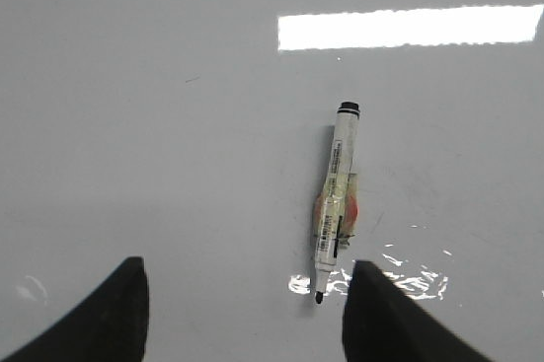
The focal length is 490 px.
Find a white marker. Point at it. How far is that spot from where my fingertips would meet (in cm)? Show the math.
Where the fingertips would meet: pixel (247, 293), depth ~ 11.6 cm
White marker: pixel (338, 192), depth ~ 32.4 cm
Ahead = object depth - fingertip depth = 32.4 - 11.6 = 20.8 cm
Right of the fingertips ~ 5.9 cm
Down from the fingertips ~ -0.8 cm
Distance = sqrt(ahead**2 + right**2 + down**2) = sqrt(20.8**2 + 5.9**2 + (-0.8)**2) = 21.6 cm
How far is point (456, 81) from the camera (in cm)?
36.7
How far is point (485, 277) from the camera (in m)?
0.340
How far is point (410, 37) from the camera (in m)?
0.374
